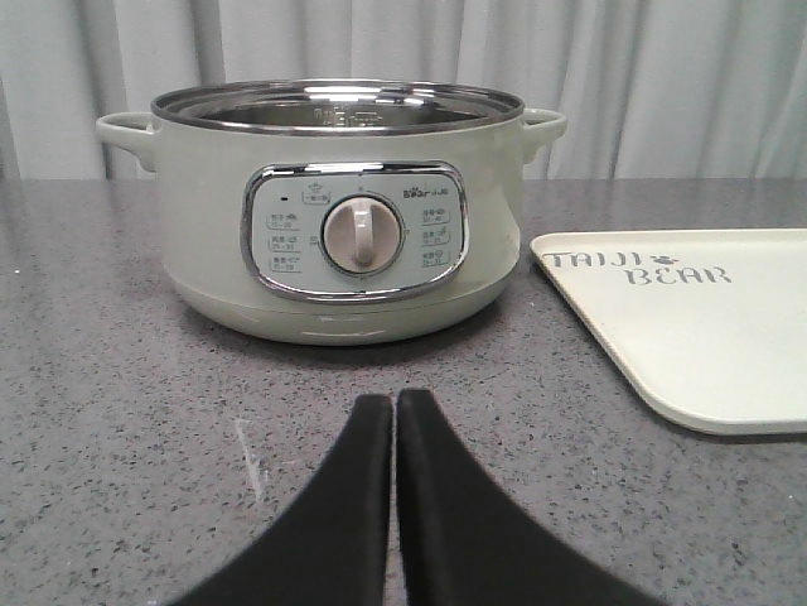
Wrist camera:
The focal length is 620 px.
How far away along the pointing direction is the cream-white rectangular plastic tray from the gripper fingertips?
About 27.5 centimeters.
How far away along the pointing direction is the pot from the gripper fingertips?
About 19.9 centimeters.
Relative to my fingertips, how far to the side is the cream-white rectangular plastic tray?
21.2 centimeters right.
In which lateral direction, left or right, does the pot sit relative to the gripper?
Left.
